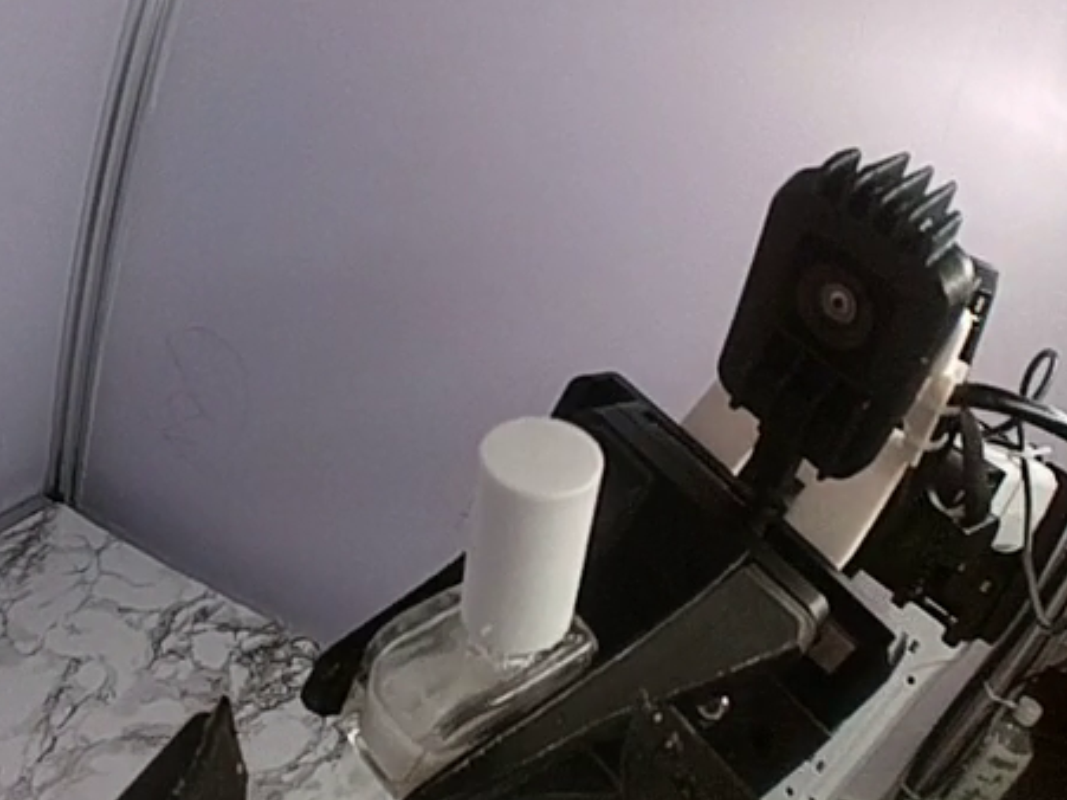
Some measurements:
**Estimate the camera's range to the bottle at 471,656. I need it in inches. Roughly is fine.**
roughly 4 inches

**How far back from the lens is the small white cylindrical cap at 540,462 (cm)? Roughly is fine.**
roughly 10 centimeters

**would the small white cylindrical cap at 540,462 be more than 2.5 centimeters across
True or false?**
false

